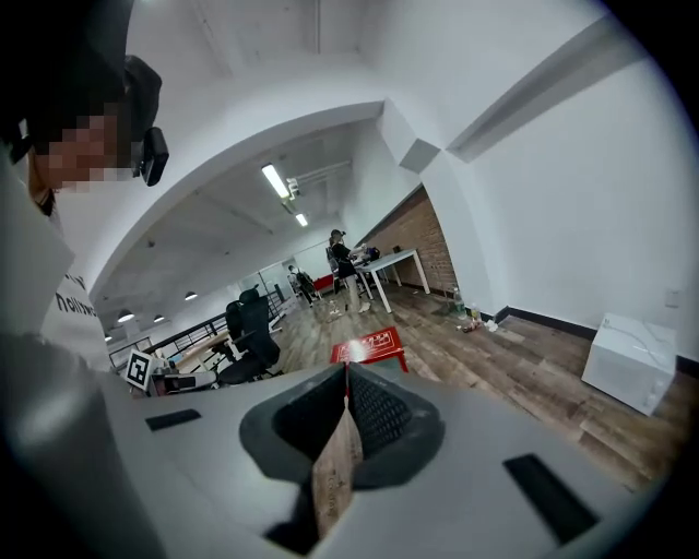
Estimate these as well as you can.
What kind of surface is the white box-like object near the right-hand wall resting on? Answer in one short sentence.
It is resting on the wood-look floor.
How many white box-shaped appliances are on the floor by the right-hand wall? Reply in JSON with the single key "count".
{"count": 1}
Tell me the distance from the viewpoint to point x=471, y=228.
approximately 1.088 m
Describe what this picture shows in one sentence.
A fisheye view from a gripper shows a white-walled room with a wood-look floor, a red object just ahead, desks and chairs, and people in the background.
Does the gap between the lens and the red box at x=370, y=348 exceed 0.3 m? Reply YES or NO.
YES
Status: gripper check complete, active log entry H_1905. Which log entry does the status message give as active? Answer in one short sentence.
The active log entry is H_1905.
